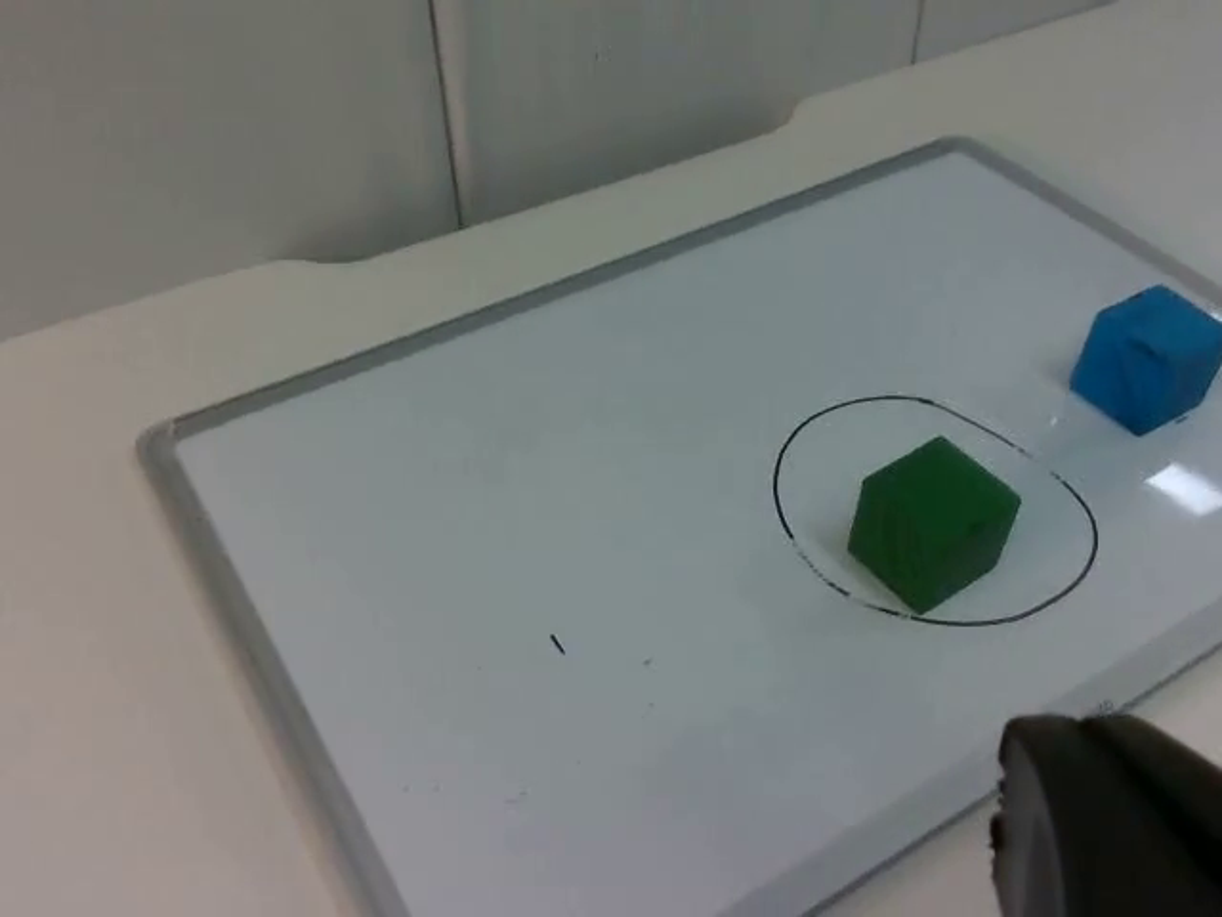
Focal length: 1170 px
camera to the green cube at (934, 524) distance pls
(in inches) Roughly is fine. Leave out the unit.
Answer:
20
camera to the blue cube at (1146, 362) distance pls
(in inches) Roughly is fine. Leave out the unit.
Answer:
23
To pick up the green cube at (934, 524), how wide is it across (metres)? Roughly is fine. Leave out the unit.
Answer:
0.07
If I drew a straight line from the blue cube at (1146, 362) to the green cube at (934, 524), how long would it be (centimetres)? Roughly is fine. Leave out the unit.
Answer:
18
